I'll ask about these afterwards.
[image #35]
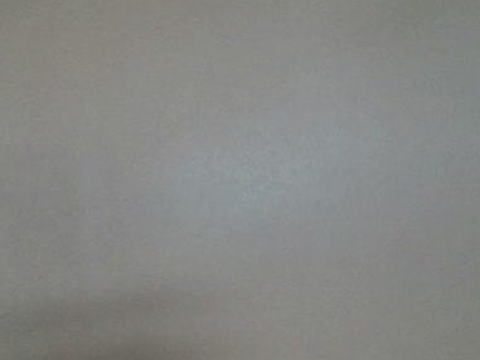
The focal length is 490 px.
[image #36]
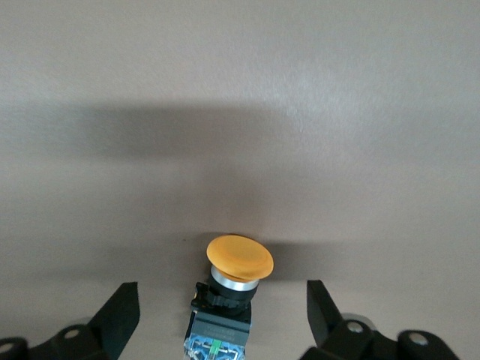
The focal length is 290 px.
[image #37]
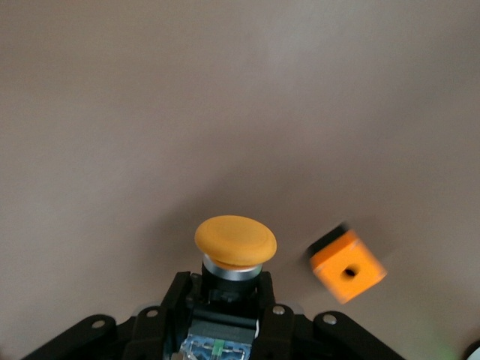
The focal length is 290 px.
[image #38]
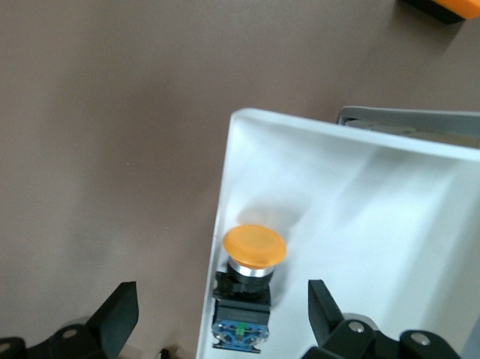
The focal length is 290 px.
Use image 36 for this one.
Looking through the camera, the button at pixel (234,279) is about 15.7 cm away.
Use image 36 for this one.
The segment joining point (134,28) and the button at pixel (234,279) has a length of 14.5 cm.
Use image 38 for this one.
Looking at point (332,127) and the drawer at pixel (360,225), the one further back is the drawer at pixel (360,225).
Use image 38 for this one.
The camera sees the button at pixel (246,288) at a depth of 18.7 cm.
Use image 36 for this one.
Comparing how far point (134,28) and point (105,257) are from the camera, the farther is point (105,257).
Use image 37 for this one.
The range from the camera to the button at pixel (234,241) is 13.1 cm.
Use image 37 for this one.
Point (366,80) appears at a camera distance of 40.2 cm.
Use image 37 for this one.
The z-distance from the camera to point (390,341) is 53.2 cm.
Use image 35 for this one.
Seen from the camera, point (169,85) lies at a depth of 61.8 cm.
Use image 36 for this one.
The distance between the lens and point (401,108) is 16.4 cm.
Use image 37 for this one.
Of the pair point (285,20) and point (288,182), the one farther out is point (288,182).
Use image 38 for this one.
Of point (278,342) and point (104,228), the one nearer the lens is point (278,342).
